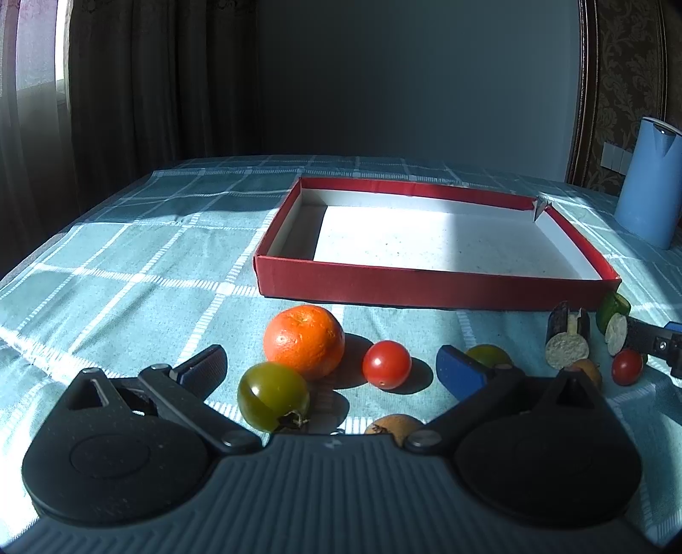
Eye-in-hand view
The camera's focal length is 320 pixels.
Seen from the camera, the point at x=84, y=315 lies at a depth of 194 mm.
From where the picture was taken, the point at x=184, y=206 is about 381 mm away.
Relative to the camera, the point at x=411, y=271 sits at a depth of 201 mm.
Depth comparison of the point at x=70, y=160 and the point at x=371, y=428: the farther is the point at x=70, y=160.
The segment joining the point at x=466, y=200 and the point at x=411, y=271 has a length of 215 mm.
